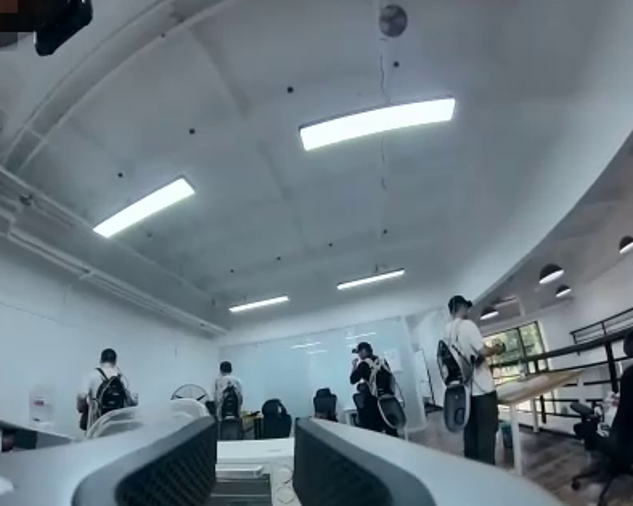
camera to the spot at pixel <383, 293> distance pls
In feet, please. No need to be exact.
The spot at pixel <383, 293> has a depth from the camera of 18ft.
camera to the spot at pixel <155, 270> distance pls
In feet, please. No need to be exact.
The spot at pixel <155, 270> has a depth from the camera of 12ft.
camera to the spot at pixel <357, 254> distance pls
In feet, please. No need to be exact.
The spot at pixel <357, 254> has a depth from the camera of 18ft.
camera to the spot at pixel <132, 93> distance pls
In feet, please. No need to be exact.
The spot at pixel <132, 93> has a depth from the camera of 6ft.
